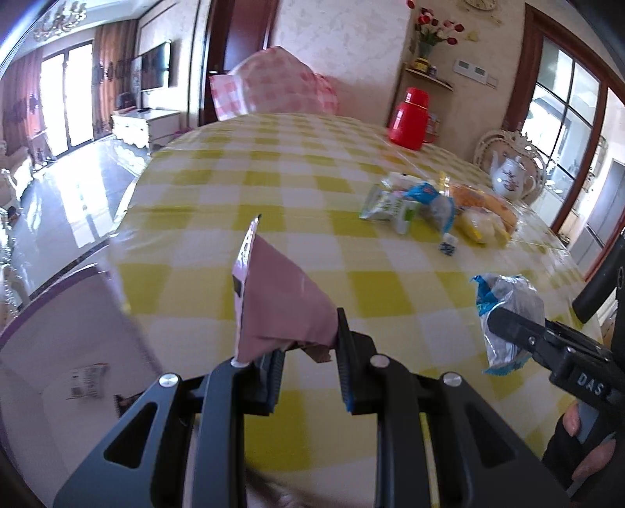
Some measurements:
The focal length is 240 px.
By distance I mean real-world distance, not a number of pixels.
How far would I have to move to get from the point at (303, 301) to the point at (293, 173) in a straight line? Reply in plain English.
Roughly 13.6 in.

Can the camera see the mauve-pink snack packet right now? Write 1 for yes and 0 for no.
1

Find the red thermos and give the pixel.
(410, 117)

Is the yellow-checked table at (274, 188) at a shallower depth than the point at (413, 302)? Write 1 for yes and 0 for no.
0

